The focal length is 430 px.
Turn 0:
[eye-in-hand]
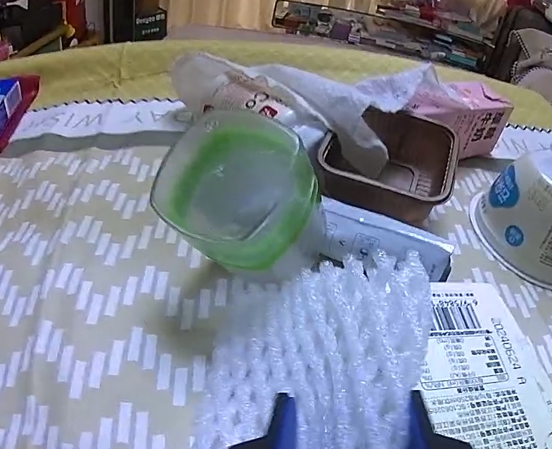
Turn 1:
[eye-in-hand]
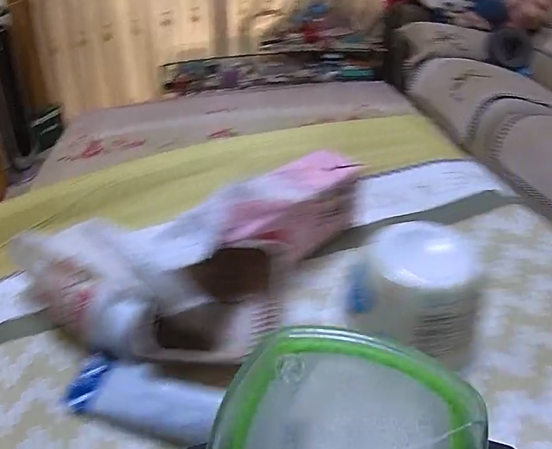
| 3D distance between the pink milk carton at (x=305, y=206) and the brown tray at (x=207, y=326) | 99 millimetres. |
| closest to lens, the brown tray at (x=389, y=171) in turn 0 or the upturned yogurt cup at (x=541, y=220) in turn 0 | The upturned yogurt cup. |
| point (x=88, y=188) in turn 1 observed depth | 358 millimetres. |
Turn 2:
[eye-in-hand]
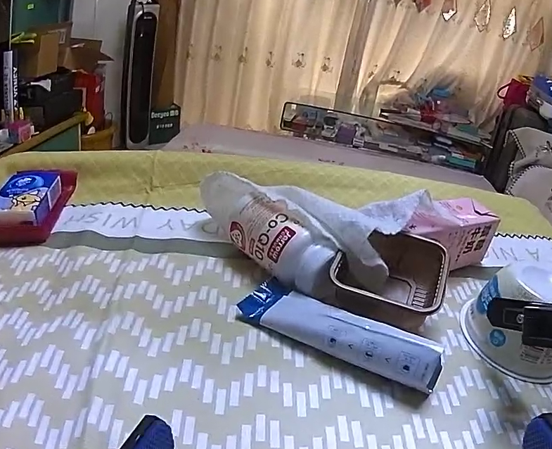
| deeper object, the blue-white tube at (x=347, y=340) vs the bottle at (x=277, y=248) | The bottle. |
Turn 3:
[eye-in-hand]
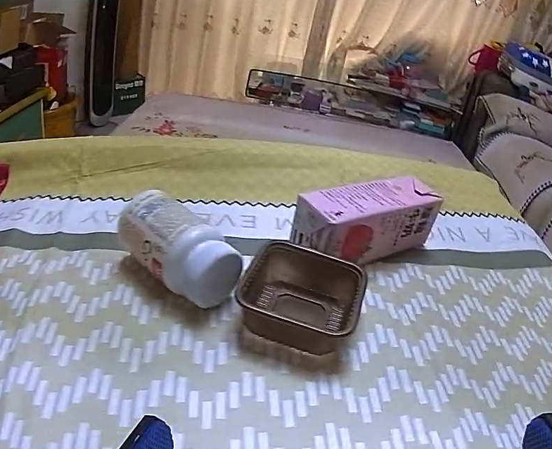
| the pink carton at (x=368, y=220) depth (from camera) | 300 millimetres. |
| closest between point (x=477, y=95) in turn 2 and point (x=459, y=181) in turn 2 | Point (x=459, y=181) in turn 2. |
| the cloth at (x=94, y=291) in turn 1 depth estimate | 224 millimetres. |
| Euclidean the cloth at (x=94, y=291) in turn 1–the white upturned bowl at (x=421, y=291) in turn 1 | 173 millimetres. |
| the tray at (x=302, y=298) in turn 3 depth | 286 millimetres. |
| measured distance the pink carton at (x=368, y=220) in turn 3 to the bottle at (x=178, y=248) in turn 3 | 131 millimetres. |
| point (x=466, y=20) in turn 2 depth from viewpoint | 2509 millimetres. |
